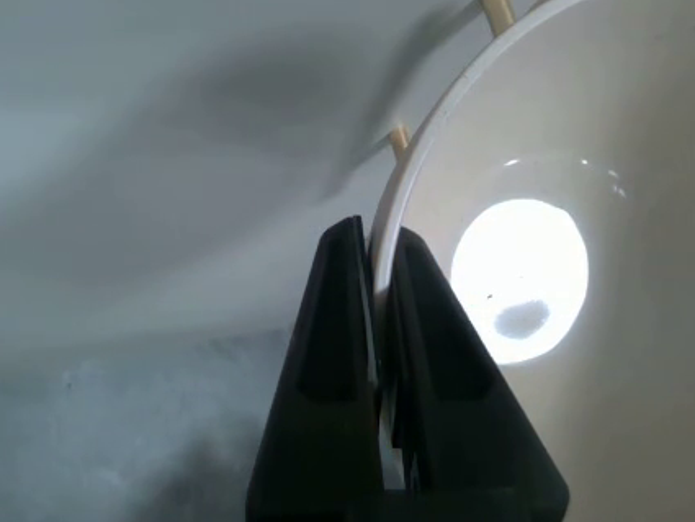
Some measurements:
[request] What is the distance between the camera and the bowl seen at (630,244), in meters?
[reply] Approx. 0.171 meters
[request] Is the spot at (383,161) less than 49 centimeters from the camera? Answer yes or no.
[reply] Yes
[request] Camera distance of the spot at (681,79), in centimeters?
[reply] Approx. 14.1 centimeters
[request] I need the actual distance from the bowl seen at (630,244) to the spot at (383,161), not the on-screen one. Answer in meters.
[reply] Approx. 0.158 meters
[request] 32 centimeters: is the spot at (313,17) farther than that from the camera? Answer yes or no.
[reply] No
